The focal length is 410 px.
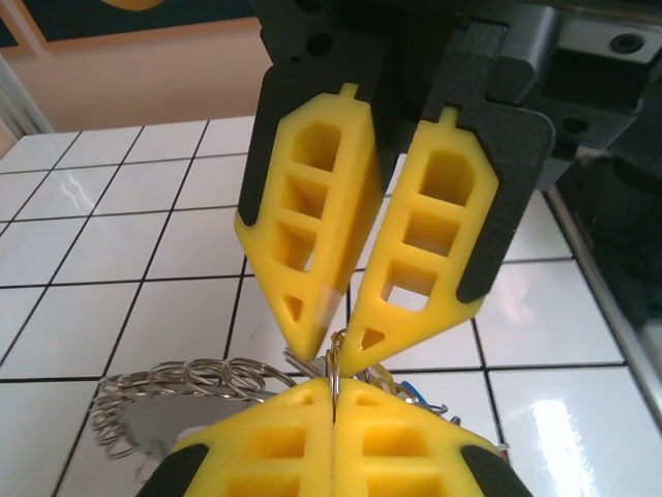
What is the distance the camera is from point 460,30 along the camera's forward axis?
0.272 feet

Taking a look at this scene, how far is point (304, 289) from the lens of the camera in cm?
9.6

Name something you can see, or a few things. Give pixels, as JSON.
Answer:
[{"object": "keyring", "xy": [333, 360]}, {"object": "blue tag", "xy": [412, 390]}]

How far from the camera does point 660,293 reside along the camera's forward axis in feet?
1.041

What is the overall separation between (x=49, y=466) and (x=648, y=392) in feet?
1.374

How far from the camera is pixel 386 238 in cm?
8.9

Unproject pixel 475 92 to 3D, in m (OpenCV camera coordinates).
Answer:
(0.029, -0.032, 0.082)

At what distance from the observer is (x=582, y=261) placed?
351 mm

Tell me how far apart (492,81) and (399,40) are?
0.027m

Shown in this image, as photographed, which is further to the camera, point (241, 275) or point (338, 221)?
point (241, 275)

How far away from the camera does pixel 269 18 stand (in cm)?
10.2

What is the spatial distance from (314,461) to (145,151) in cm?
57.4

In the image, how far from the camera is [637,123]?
27.7 cm

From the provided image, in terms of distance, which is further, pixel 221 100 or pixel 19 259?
pixel 221 100

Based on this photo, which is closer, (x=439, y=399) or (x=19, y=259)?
(x=439, y=399)

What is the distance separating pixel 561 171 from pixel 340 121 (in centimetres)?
7.2

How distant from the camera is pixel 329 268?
9.6 centimetres

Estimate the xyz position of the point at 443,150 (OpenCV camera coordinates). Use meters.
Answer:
(0.024, -0.021, 0.084)
